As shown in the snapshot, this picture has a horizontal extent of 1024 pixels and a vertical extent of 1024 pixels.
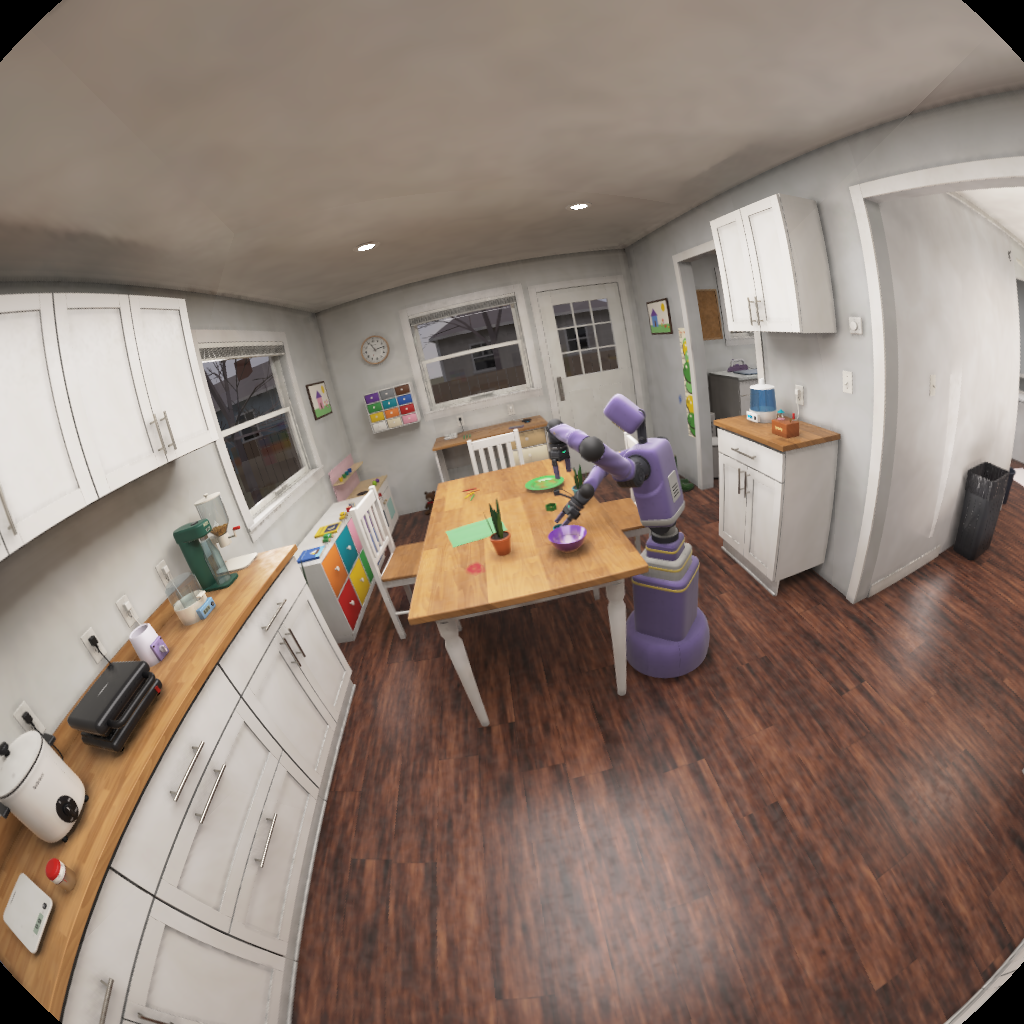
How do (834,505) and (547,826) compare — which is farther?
(834,505)

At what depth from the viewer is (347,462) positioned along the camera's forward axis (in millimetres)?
3951

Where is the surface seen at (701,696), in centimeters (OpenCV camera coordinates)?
(85.2, 82.9, 158.5)

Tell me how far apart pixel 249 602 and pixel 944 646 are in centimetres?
324.3

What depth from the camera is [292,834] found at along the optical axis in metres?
1.04

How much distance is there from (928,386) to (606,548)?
6.573 feet

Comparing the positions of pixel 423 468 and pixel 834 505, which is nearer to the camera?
pixel 834 505

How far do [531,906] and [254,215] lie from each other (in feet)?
9.21

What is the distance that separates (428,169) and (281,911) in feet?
9.53

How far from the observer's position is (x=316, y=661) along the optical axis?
1714 mm

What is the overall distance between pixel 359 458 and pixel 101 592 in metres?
3.42

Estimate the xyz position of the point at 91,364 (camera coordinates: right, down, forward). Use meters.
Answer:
(-1.360, -0.477, 0.762)

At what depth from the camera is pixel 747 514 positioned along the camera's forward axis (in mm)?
2147

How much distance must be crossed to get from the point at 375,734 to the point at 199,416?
169.3 cm

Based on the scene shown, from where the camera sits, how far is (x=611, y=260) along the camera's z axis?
367.9 cm

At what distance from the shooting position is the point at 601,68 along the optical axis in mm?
699

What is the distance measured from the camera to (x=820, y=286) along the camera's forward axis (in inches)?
54.45

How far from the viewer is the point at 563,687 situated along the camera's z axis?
185.3cm

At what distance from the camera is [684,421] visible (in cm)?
359.1

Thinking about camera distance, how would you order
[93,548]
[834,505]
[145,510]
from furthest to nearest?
[834,505] > [145,510] > [93,548]

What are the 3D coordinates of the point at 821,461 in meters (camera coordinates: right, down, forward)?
(1.633, -0.266, 1.730)

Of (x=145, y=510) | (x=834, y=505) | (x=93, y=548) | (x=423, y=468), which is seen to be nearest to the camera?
(x=93, y=548)
